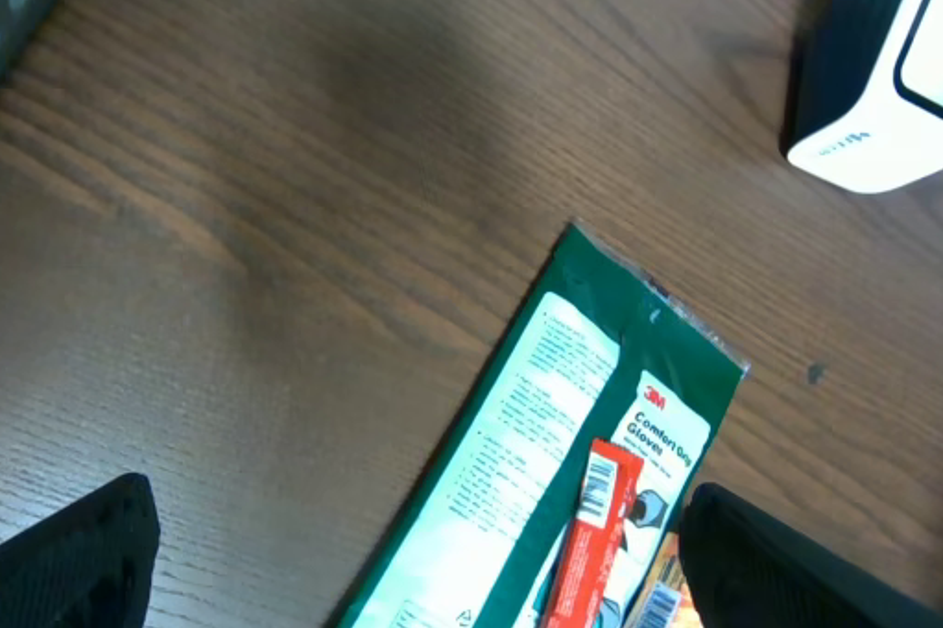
Q1. Placing cropped thumbnails of the orange-edged packet at <613, 462> and the white scanner side by side in their original left-to-right order, which would be at the left end, the white scanner or the orange-edged packet at <613, 462>?
A1. the orange-edged packet

Q2. Which way, left or right, should the view swing so the shot moves off the orange-edged packet at <613, 462> and onto the white scanner?
A2. right

